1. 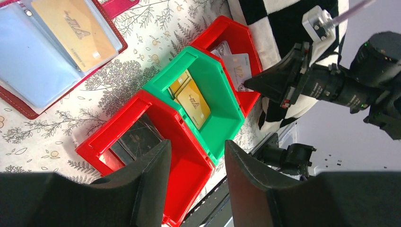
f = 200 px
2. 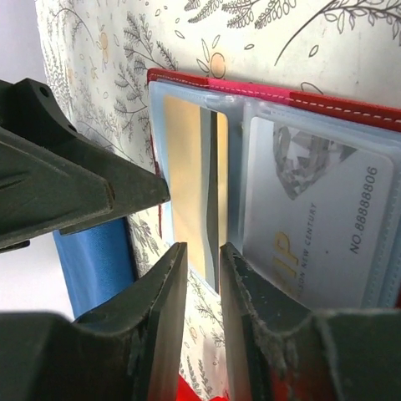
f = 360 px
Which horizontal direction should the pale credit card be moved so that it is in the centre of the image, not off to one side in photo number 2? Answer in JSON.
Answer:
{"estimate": "left"}
